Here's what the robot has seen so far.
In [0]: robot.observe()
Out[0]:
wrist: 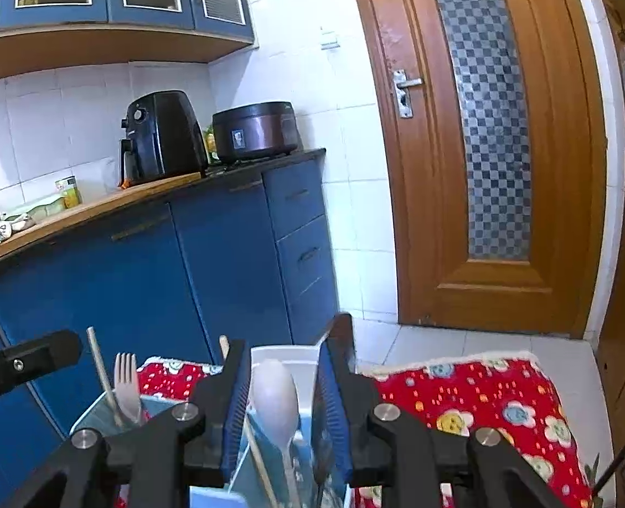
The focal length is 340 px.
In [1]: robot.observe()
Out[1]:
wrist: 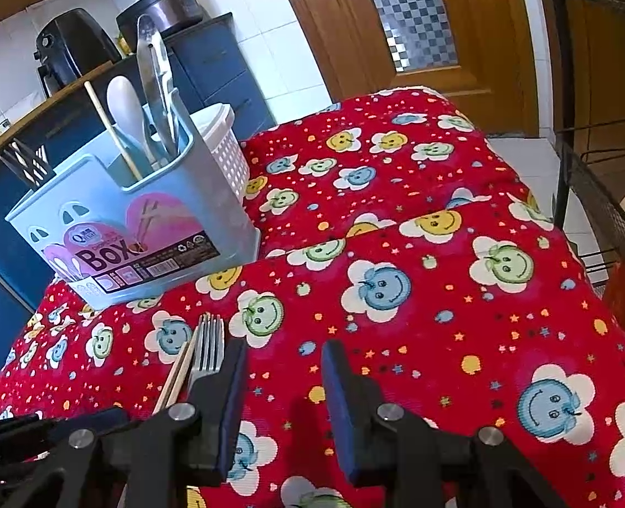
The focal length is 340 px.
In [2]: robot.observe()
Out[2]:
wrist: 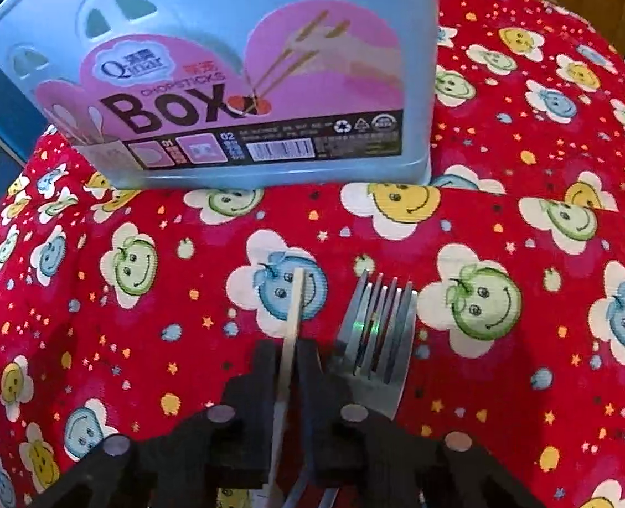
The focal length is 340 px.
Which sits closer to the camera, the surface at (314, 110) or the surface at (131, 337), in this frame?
The surface at (314, 110).
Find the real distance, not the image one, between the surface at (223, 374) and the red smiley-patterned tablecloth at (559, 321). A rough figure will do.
About 5 inches.
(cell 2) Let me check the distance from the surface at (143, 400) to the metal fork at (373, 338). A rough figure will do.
About 4 inches.
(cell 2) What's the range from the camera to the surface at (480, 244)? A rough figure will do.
About 5 inches.
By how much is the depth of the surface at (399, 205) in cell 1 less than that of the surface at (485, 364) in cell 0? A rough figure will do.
5 inches.
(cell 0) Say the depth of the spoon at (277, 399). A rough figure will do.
About 7 inches.
